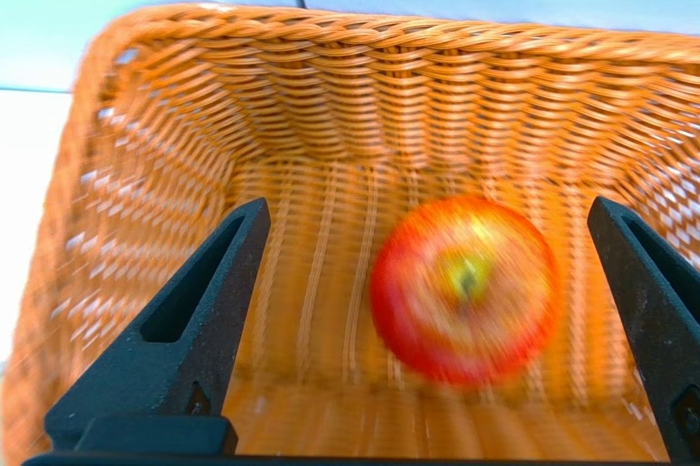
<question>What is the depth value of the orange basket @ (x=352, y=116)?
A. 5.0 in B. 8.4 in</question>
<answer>B</answer>
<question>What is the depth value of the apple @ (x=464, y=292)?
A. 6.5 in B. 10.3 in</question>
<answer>A</answer>
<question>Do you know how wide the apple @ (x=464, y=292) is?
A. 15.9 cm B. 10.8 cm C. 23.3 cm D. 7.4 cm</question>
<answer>D</answer>
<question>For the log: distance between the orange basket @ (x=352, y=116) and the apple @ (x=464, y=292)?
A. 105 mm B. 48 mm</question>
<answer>A</answer>
